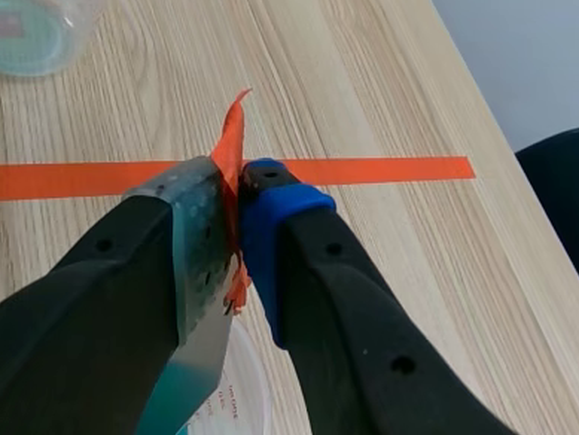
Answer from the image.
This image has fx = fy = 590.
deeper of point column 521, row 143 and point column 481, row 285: Point column 521, row 143
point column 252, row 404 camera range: 29.0 centimeters
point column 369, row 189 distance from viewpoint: 39.5 centimeters
